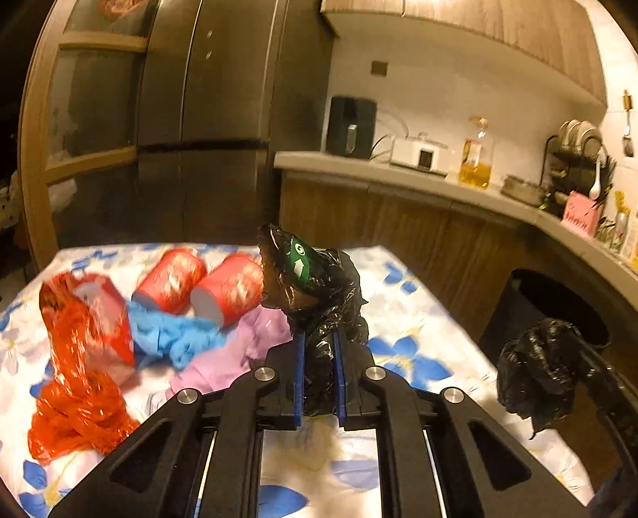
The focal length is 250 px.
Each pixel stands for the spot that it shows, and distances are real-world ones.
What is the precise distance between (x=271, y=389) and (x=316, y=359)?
0.036 m

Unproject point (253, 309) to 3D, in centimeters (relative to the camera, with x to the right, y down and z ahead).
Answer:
(-6.3, 4.9, 23.8)

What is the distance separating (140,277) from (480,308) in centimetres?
107.2

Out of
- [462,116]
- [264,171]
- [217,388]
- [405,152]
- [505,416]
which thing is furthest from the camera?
[462,116]

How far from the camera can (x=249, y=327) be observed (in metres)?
0.230

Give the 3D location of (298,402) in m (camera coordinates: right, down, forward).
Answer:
(-0.006, 0.043, 0.067)

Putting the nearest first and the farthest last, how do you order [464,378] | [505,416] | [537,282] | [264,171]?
[505,416] < [464,378] < [537,282] < [264,171]

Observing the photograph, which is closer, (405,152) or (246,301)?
(246,301)

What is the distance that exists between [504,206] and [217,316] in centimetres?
87.7

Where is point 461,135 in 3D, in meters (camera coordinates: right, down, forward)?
(0.742, -0.652, 1.066)

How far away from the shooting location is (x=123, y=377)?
0.469 feet

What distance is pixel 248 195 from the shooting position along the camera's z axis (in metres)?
0.808

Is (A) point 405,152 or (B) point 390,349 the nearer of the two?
(B) point 390,349

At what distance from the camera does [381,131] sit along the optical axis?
1182mm

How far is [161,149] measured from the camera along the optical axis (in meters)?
0.836

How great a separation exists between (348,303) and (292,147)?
989 mm

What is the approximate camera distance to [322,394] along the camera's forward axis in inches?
4.18

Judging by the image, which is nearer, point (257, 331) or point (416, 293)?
point (257, 331)

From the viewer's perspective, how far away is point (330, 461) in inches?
5.48

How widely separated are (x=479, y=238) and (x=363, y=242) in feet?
1.394

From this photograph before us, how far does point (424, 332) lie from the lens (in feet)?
0.980

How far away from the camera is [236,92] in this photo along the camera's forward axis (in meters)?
0.668

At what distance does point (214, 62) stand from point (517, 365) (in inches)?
40.86
